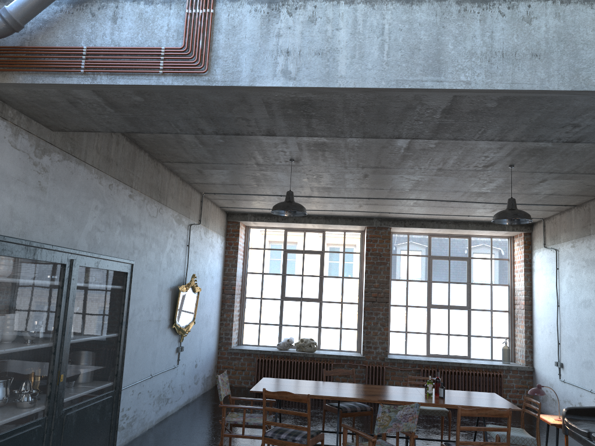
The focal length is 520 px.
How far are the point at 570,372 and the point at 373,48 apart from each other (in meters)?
8.08

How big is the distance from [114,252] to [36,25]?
3032 mm

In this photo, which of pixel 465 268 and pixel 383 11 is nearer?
pixel 383 11

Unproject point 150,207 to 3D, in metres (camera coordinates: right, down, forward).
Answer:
(-2.08, -0.23, 7.27)

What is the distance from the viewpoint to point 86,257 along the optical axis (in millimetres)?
4354

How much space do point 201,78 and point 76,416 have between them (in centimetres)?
296

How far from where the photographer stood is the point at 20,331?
3539 millimetres

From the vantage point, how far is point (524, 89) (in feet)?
11.1

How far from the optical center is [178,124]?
443 cm

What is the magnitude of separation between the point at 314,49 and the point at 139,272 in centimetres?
450

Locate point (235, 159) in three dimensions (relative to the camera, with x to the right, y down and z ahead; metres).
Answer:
(-0.88, -0.90, 7.27)

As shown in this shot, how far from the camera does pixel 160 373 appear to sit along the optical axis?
309 inches

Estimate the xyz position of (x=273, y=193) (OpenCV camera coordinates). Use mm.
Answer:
(-443, -550, 9474)

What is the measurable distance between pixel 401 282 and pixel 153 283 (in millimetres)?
6574

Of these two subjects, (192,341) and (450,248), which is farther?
(450,248)

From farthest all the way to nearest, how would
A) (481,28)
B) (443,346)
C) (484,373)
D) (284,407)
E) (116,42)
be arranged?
(443,346)
(484,373)
(284,407)
(116,42)
(481,28)

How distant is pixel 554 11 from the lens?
3.44 m

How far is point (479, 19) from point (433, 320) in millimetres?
9489

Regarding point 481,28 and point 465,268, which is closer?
point 481,28

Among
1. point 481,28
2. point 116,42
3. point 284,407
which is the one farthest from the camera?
point 284,407

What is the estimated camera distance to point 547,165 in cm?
675

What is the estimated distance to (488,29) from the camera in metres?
3.46

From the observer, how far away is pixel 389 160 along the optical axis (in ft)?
22.7
